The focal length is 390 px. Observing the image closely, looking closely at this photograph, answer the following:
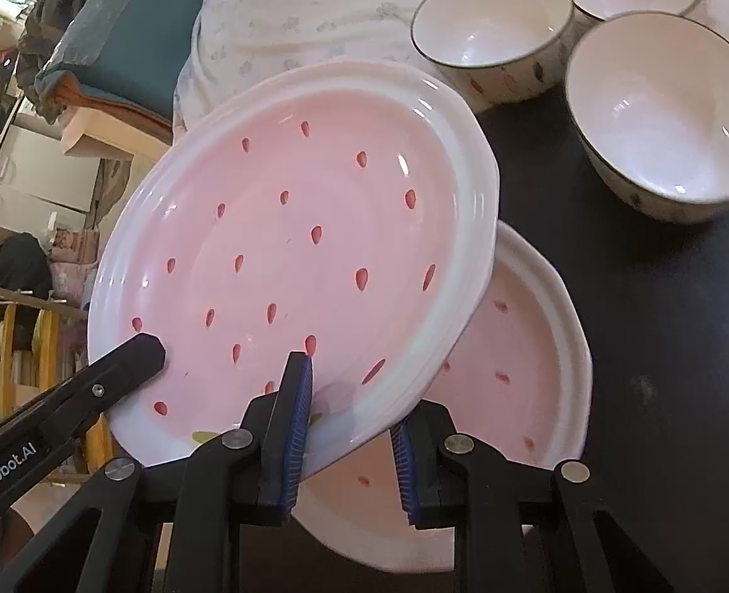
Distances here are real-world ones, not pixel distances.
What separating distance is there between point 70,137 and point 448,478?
1039 mm

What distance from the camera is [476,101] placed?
240mm

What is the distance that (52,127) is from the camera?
177.7 centimetres

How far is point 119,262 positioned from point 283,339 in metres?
0.104

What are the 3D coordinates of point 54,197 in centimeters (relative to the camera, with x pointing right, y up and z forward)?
(-192.7, 58.1, 180.4)

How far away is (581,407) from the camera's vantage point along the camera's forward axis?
150 millimetres

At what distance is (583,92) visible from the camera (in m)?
0.150

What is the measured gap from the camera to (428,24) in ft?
0.726

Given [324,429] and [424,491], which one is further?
[324,429]

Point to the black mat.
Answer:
(679, 354)

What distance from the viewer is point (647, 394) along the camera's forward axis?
155mm

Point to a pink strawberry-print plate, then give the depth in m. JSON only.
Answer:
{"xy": [299, 253], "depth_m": 0.149}

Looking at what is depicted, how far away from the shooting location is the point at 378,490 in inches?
7.58

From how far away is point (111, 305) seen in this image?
0.546 feet

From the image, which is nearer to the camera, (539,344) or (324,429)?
(324,429)

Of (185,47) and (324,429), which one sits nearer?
(324,429)

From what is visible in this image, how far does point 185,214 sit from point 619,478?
0.856ft

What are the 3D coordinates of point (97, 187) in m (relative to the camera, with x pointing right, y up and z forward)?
(-1.783, 0.704, 2.097)

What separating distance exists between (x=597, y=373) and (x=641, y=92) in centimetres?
15.5
